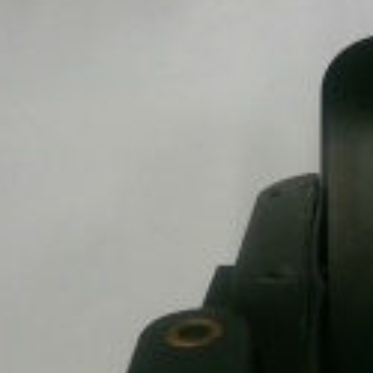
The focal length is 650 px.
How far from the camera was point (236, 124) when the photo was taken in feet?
0.58

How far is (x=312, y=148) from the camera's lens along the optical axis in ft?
0.54

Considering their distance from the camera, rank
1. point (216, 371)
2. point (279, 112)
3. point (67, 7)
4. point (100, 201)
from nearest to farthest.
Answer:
point (216, 371) → point (279, 112) → point (100, 201) → point (67, 7)

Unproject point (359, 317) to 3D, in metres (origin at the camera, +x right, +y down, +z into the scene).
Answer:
(0.024, 0.018, 0.087)

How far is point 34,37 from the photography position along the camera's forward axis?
229mm

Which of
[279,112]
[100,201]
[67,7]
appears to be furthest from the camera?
[67,7]

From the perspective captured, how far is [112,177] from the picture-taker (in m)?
0.20

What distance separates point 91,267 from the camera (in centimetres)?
18.9

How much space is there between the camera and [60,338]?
18.8 centimetres

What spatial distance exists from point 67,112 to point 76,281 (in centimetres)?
5.3

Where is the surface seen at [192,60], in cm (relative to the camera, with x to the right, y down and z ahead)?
(0.3, -3.5, 19.2)

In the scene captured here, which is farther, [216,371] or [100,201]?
[100,201]

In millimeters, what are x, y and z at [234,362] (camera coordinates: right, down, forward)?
(5, 19, 69)

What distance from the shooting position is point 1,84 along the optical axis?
23.0 centimetres

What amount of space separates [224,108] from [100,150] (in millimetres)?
41

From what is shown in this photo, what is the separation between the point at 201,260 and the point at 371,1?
0.08 m

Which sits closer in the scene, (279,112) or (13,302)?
(279,112)

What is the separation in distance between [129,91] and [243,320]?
133 mm

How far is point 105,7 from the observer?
0.711 ft

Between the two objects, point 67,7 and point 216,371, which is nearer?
point 216,371

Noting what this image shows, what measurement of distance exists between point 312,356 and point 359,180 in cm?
3.1

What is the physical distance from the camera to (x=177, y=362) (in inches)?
2.78

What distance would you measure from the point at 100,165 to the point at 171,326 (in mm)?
125
